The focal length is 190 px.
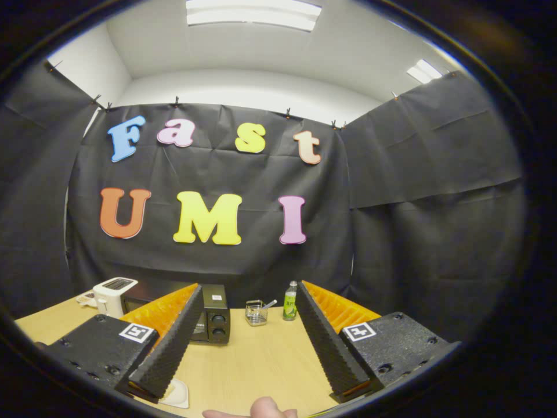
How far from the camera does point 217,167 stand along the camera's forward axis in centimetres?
105.3

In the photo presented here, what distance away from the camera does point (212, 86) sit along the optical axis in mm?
1297

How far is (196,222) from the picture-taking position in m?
0.926

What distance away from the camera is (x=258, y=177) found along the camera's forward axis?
112.6cm

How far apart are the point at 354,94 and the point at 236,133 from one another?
6.096 feet

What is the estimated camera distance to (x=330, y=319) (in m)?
0.092

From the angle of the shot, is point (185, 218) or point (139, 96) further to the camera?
point (139, 96)

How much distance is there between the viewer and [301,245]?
107.8cm

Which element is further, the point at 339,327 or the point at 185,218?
the point at 185,218

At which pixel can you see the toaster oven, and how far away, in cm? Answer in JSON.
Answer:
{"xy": [213, 316], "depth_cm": 42.1}

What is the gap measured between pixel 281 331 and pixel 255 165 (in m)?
1.015

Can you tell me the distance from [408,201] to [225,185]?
39.47 inches

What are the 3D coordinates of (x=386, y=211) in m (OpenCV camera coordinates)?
(0.609, 0.006, 0.948)

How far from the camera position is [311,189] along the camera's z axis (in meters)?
1.173

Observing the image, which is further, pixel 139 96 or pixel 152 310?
pixel 139 96

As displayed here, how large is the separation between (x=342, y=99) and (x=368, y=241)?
5.830 ft

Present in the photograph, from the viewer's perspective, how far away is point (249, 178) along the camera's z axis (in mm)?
1106

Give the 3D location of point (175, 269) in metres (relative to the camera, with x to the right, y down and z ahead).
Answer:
(-0.502, 0.346, 0.796)
